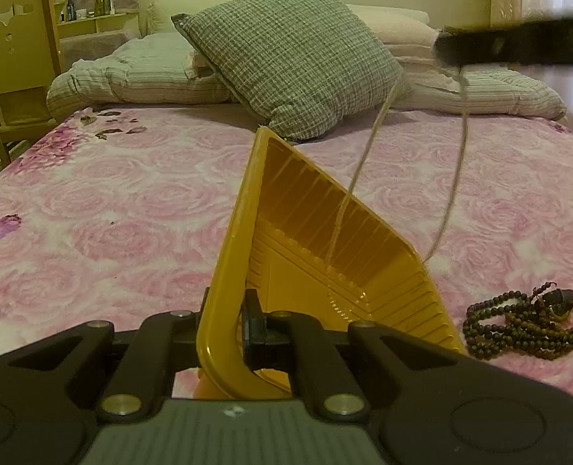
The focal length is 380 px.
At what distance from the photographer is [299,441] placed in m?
0.052

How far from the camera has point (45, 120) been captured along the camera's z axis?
3.756 feet

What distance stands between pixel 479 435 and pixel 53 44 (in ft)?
4.494

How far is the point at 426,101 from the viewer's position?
92.4 centimetres

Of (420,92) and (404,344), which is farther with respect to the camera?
(420,92)

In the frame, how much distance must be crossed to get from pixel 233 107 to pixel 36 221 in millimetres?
577

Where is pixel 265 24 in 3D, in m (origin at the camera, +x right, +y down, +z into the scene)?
(-0.032, -0.433, 0.706)

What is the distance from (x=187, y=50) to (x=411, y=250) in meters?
0.986

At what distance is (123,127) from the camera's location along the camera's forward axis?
29.39 inches

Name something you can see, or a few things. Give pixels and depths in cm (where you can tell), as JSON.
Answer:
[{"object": "wooden chair", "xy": [12, 54], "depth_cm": 94.6}, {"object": "thin pale bead necklace", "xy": [366, 156]}, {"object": "dark brown bead necklace", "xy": [534, 329]}, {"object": "yellow plastic tray", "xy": [345, 258], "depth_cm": 37.5}, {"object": "grey checked cushion", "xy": [295, 54], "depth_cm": 70.2}]

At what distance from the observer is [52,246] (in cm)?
39.1

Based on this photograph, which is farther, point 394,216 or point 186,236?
point 394,216

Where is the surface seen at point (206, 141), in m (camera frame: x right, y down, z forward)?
(-0.151, -0.174, 0.694)

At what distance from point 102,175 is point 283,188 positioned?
14.47 inches

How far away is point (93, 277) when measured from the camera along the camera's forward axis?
0.357m

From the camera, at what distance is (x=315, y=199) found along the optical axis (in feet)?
1.143

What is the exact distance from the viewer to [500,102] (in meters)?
0.960

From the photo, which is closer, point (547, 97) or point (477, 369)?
point (477, 369)
